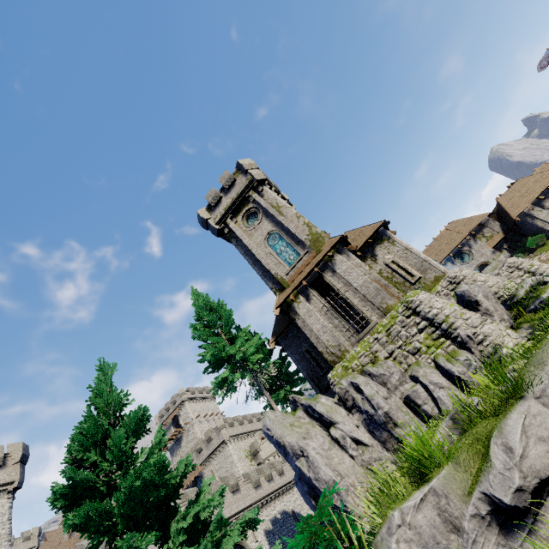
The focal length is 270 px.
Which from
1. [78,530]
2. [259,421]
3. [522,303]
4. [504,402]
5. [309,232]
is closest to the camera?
[504,402]

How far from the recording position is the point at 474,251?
3253cm

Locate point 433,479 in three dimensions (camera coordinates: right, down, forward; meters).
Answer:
(2.37, 3.05, 4.09)

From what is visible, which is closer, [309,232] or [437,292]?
[437,292]

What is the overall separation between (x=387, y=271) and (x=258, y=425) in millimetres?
51749

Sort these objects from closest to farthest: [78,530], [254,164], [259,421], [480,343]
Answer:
[78,530] < [480,343] < [254,164] < [259,421]

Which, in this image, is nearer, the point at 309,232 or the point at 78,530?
the point at 78,530

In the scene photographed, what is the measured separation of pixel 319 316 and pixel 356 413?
6.28m

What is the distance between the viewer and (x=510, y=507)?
11.2 feet

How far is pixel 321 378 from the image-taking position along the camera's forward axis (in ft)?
65.1

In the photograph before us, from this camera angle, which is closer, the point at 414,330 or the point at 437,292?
the point at 414,330

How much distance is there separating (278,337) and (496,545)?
19.3 metres

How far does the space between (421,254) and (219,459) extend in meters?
50.4

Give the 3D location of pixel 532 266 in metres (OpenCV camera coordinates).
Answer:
(18.84, -0.60, 20.06)

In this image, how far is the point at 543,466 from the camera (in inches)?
138

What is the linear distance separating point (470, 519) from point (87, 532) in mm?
8740

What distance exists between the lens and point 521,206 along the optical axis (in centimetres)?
2877

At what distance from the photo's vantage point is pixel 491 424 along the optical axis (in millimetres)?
4367

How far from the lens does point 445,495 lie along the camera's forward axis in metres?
3.90

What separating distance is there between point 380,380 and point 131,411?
10.9m

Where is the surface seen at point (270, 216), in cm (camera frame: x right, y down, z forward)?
(-33, -491, 2330)

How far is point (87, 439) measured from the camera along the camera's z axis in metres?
8.59

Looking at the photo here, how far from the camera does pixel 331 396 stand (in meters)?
18.5
